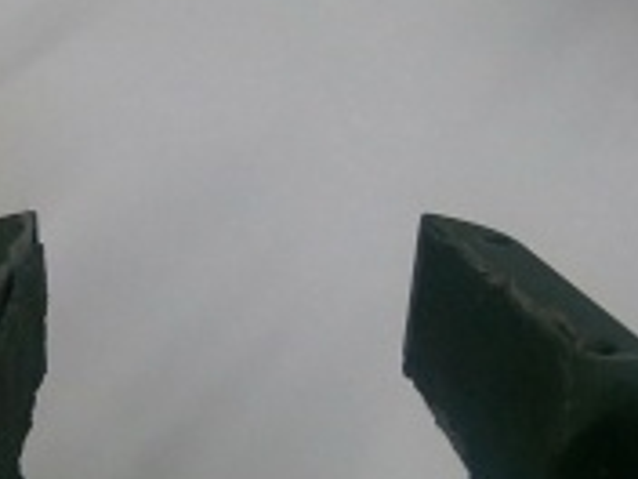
the surface at [505, 295] further from lens than the surface at [578, 270] -> no
Which of the surface at [88, 146] and the surface at [393, 103] is at the greater distance from the camera? -> Probably the surface at [393, 103].
dist the surface at [88, 146] to the surface at [277, 215]? -> Best guess: 6.4 centimetres.
Please give distance of the surface at [578, 270] from the surface at [393, 103]. -> It comes to 8.0 centimetres.
Which is at a greater distance from the camera, the surface at [462, 23] or the surface at [574, 244]? -> The surface at [462, 23] is the farther one.
How far does the surface at [277, 215] lie from the point of view of this shot? -> I'd say 24.3 centimetres.
Length of the straight line joining the surface at [505, 295] and the surface at [574, 244]? -> Straight line: 18.2 centimetres.
